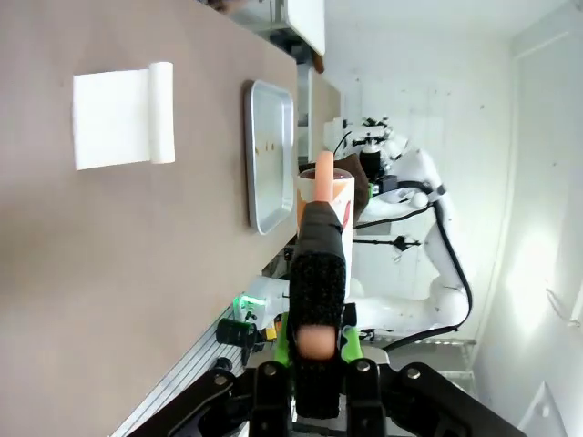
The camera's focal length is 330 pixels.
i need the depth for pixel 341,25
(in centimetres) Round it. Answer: 339 centimetres
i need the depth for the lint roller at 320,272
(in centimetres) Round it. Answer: 10 centimetres
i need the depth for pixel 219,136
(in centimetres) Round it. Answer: 60 centimetres
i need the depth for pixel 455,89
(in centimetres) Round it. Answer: 320 centimetres
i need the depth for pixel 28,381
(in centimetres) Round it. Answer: 23 centimetres
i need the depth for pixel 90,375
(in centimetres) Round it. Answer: 32 centimetres
